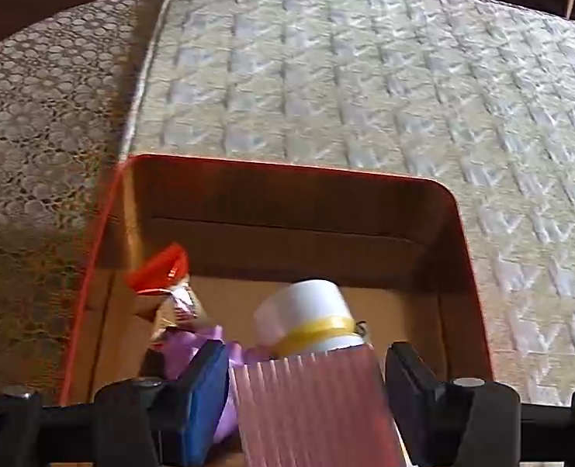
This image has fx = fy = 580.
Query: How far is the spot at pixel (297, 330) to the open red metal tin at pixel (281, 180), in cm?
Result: Somewhere around 8.9 centimeters.
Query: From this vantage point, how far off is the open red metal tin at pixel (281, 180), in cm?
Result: The open red metal tin at pixel (281, 180) sits about 30.8 centimeters away.
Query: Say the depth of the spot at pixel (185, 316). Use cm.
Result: Around 28.3 centimeters.
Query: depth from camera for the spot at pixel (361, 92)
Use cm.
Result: The depth is 45.2 centimeters.
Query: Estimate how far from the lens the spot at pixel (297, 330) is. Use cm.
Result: Somewhere near 25.6 centimeters.
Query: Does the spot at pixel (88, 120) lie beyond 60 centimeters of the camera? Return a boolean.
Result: false
